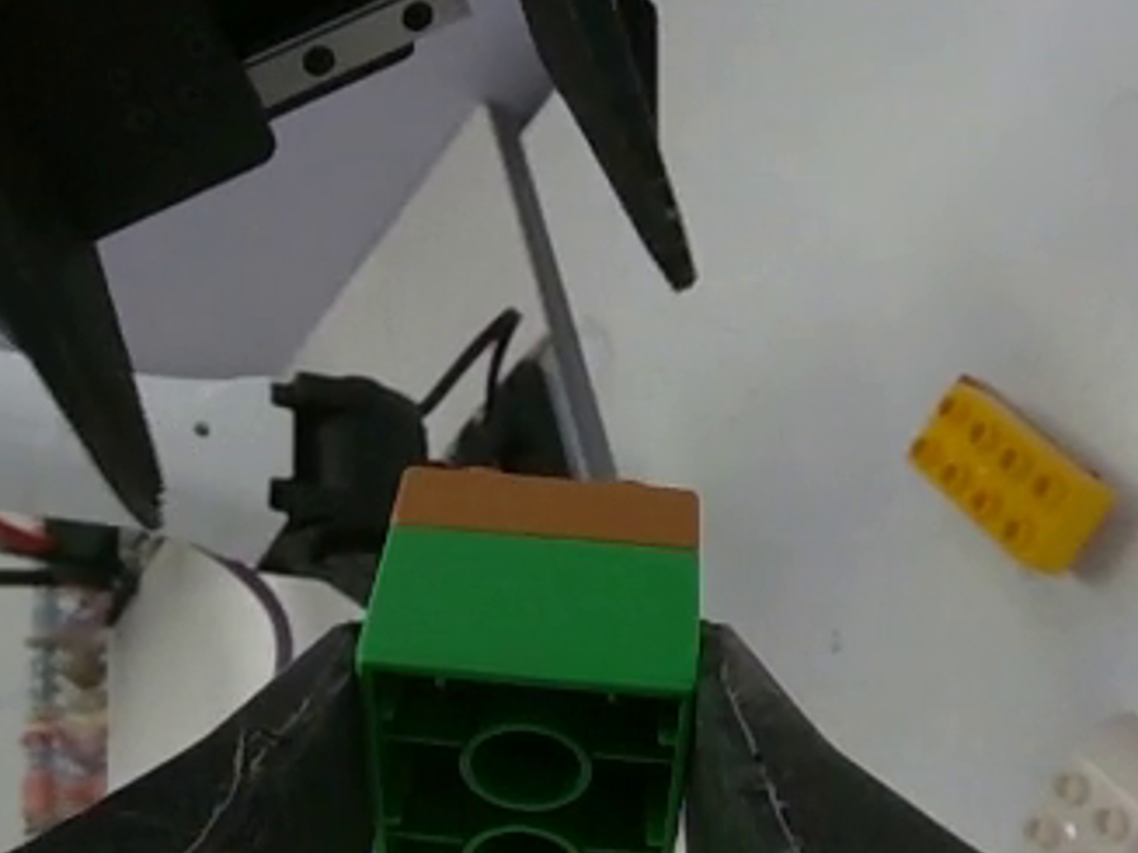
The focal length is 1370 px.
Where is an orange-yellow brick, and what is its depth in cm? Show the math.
Position in the image: (983, 450)
Edges: (934, 421), (1087, 541)
Apparent size = √((1087 - 934)² + (541 - 421)²) = 194 px
Physical size ≈ 6.3 cm
Depth = focal length · physical size / apparent size = 1370 · 6.3 / 194 = 44.5 cm
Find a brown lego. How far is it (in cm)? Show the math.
Position in the image: (440, 499)
Edges: (399, 496), (697, 518)
Apparent size = √((697 - 399)² + (518 - 496)²) = 299 px
Physical size ≈ 3.1 cm
Depth = focal length · physical size / apparent size = 1370 · 3.1 / 299 = 14.2 cm
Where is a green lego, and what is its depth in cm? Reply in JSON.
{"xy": [527, 659], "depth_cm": 12.7}
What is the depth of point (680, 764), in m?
0.134
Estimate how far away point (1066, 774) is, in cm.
39.4
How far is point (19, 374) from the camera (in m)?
0.521
